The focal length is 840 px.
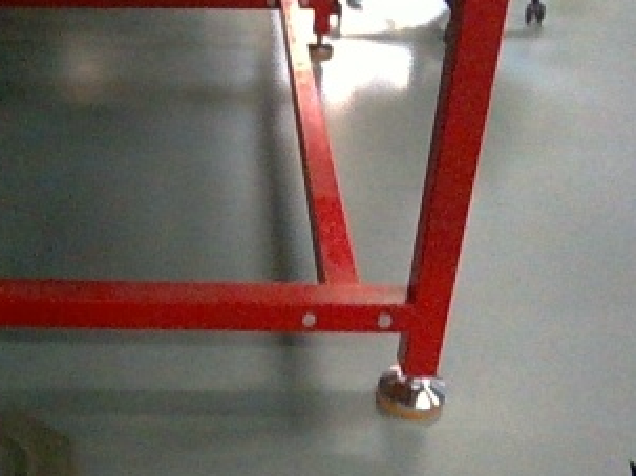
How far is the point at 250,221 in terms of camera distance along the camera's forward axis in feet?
4.53

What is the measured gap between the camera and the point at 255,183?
4.963 ft

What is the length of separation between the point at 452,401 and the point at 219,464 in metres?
0.30

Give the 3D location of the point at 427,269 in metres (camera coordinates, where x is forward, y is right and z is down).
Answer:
(0.898, 0.111, 0.034)

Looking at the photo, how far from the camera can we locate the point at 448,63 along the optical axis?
31.89 inches

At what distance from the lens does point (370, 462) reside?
36.11 inches

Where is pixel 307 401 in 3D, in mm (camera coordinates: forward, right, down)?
(996, -14, 195)

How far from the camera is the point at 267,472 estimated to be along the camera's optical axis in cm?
89.0

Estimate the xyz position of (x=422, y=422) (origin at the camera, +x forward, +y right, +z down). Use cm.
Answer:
(98.0, 11.8, 21.4)

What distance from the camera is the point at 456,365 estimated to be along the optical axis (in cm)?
107.7

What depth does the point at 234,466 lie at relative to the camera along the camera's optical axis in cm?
89.1

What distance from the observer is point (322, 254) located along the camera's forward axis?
101.8 cm

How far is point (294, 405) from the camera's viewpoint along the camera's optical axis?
987mm
